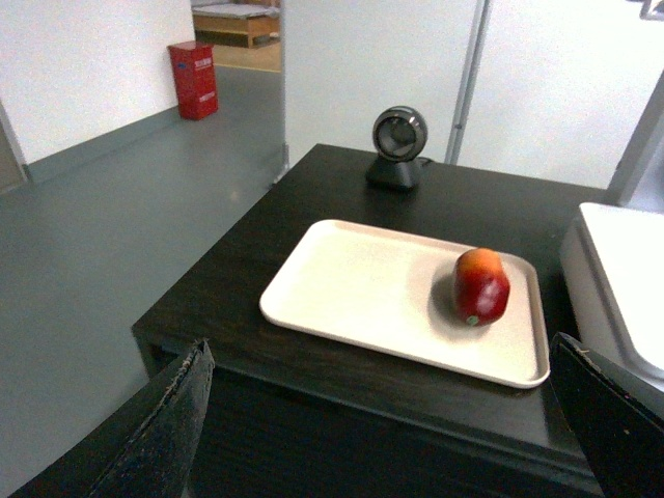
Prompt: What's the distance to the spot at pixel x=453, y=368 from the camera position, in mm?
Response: It's roughly 403 mm from the lens.

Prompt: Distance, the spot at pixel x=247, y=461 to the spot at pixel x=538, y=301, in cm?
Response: Just about 38.7 cm.

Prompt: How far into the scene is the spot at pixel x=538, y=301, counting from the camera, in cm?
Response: The spot at pixel x=538, y=301 sits about 48.2 cm away.

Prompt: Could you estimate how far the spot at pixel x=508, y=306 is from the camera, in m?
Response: Its depth is about 0.489 m.

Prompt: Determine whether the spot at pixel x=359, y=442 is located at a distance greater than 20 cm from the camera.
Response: yes

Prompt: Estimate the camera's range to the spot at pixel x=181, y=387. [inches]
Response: It's roughly 3.3 in from the lens.

